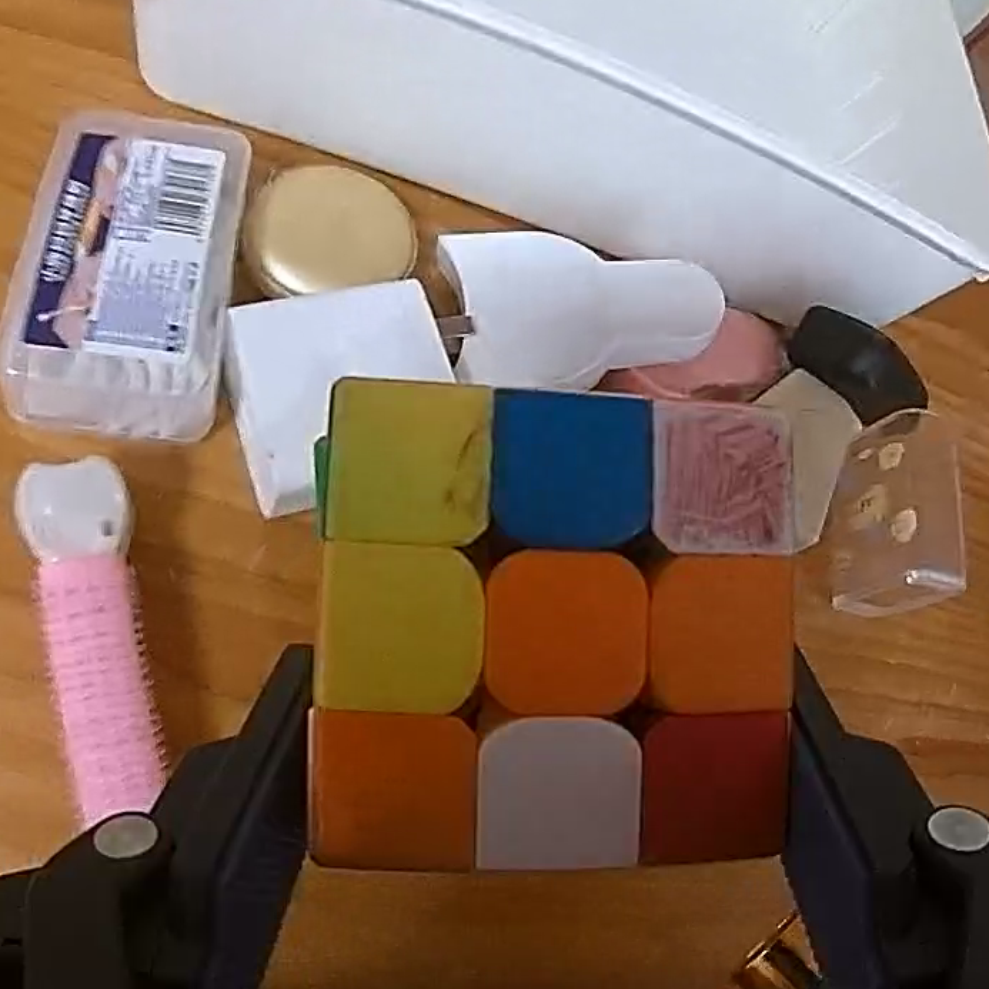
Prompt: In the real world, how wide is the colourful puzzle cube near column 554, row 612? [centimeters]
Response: 5.0 centimeters

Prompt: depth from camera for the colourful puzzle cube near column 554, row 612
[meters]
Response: 0.088 meters

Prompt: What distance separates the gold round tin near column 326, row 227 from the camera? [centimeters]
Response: 25.6 centimeters

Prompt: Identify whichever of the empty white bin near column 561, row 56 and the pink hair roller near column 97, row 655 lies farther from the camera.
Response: the empty white bin

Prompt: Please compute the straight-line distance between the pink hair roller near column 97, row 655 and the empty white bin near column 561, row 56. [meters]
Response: 0.194 meters

